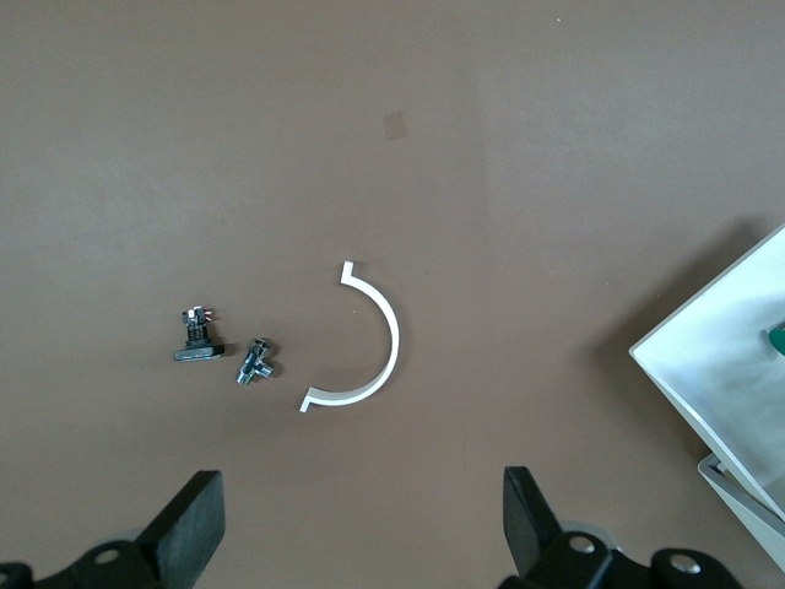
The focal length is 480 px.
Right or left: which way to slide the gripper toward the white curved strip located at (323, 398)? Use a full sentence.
Horizontally, the white curved strip located at (323, 398) is offset from the gripper to the left.
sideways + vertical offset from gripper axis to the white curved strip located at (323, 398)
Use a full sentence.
The alignment correction needed for the white curved strip located at (323, 398) in gripper coordinates is 0.082m to the left and 0.099m down.
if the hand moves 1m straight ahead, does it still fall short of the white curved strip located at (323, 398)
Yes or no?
no
